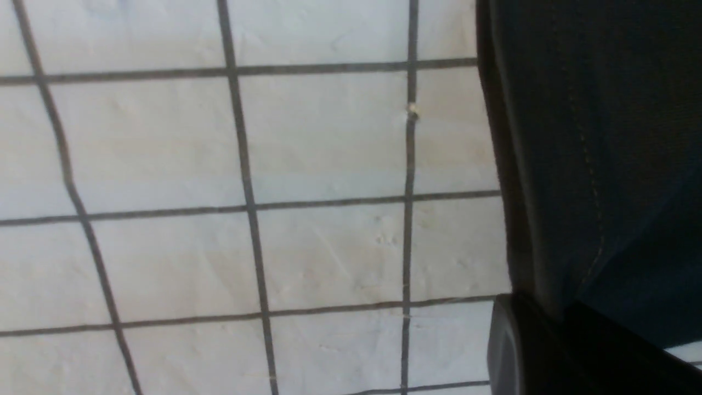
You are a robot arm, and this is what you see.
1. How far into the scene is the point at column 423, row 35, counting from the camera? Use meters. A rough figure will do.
0.13 m
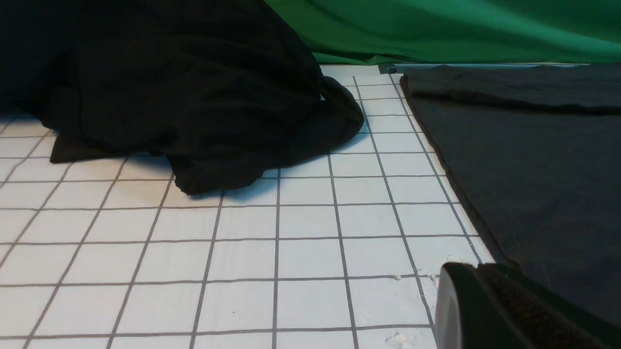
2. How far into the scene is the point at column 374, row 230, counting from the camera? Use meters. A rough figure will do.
0.33 m
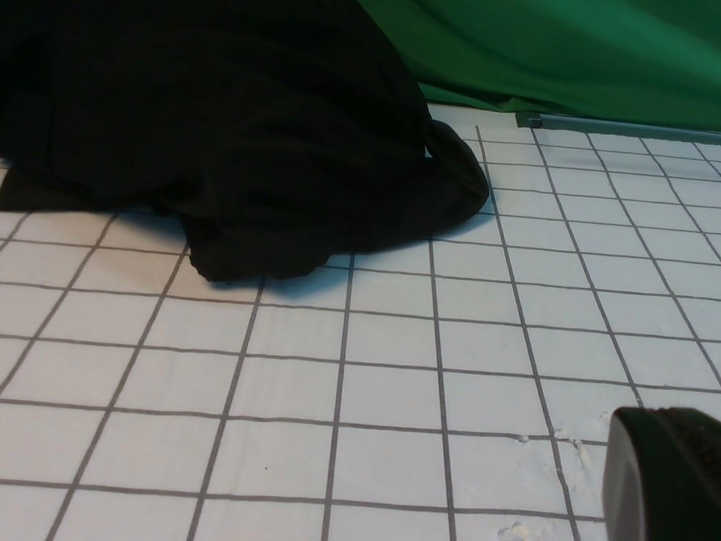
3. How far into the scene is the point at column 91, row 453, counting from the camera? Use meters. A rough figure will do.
0.27 m
